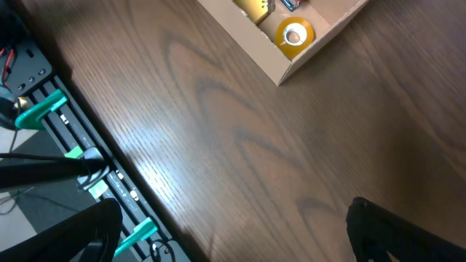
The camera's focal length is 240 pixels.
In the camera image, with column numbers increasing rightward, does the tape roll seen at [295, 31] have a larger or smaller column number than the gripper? Larger.
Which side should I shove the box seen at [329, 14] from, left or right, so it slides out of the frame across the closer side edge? Left.
